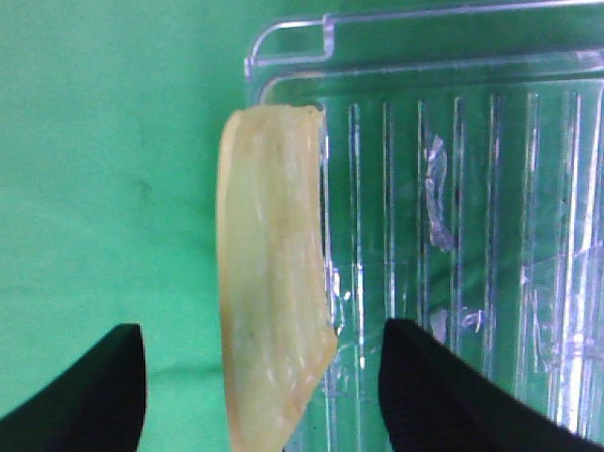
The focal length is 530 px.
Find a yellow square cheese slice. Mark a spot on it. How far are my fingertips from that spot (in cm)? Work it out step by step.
Where the fingertips would meet: at (259, 358), depth: about 12.1 cm
Yellow square cheese slice: at (273, 255), depth: about 13.7 cm
Forward = object depth - fingertip depth = 13.7 - 12.1 = 1.6 cm
Right of the fingertips: about 0.4 cm
Down from the fingertips: about -2.2 cm
Total distance = sqrt(forward^2 + right^2 + down^2) = sqrt(1.6^2 + 0.4^2 + (-2.2)^2) = 2.7 cm
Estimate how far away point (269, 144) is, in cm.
12.9
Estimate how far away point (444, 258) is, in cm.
18.1
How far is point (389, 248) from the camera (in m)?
0.182
